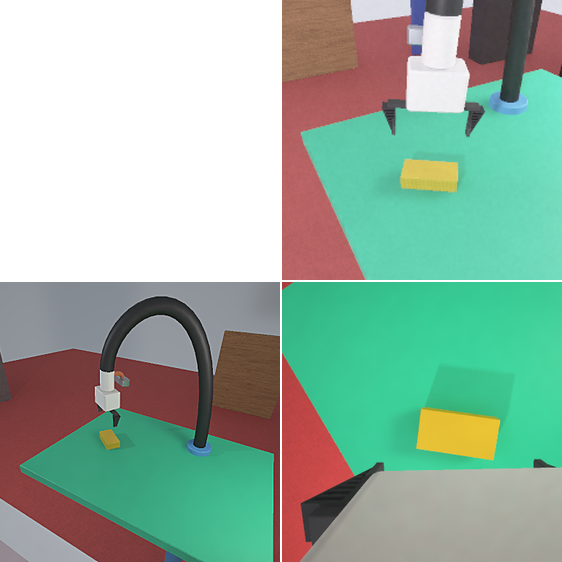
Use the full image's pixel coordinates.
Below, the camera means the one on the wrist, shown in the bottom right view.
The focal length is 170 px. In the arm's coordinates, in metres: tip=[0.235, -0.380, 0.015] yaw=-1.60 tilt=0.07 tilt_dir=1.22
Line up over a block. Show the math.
Block: pixel (458, 432)
Where the gripper would land: (457, 440)
Offset right in the image ≈ 0.001 m
Offset up in the image ≈ 0.008 m
Image right, in the arm's axes = (cos(yaw), sin(yaw)) = (cos(-1.60), sin(-1.60)) = (-0.029, -1.000)
Image up, in the arm's axes = (-sin(yaw), cos(yaw)) = (1.000, -0.029)
Move = offset right × image right + offset up × image up = 0.001 × (-0.029, -1.000) + 0.008 × (1.000, -0.029) = (0.008, -0.001) m
New position = tip + move = (0.235, -0.380) + (0.008, -0.001) = (0.243, -0.381) m
Distance to move = √(0.008² + (-0.001)²) = 0.008 m
Lined up before the move (within 0.02 m)? 0.008 < 0.02, so yes
